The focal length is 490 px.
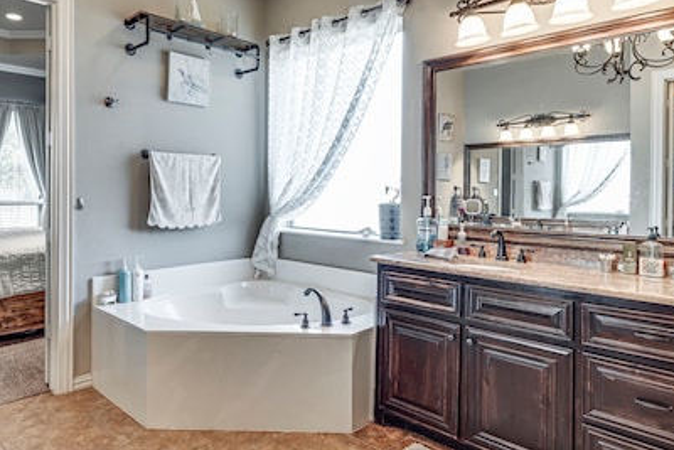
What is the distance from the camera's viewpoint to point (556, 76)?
8.22 feet

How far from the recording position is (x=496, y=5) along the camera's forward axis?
8.56 feet

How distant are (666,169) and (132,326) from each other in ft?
8.39

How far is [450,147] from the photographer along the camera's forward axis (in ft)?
9.35

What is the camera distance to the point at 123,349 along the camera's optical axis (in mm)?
2528

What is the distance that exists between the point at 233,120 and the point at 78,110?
46.9 inches

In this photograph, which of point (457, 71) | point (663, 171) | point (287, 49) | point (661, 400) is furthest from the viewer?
point (287, 49)

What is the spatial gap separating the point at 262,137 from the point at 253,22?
893 millimetres

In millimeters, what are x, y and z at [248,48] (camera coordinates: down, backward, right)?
(-1292, -3414, -650)

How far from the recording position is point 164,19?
9.18ft

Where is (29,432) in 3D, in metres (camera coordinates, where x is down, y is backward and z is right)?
(1.01, -2.27, -1.51)

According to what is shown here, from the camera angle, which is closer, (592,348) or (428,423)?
(592,348)

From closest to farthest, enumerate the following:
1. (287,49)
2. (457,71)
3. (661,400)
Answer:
(661,400) < (457,71) < (287,49)

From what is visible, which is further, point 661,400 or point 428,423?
point 428,423

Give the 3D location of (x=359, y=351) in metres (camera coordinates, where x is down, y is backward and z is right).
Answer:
(0.63, -2.55, 0.10)

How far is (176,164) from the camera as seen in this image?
3.12 meters

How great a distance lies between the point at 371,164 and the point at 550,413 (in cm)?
176

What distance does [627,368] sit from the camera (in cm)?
195

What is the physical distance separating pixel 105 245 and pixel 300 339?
4.52ft

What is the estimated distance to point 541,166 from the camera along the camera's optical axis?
260 centimetres

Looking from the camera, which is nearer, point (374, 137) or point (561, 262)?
point (561, 262)

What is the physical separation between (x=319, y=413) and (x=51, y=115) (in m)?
2.16

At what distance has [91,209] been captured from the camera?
9.06 feet
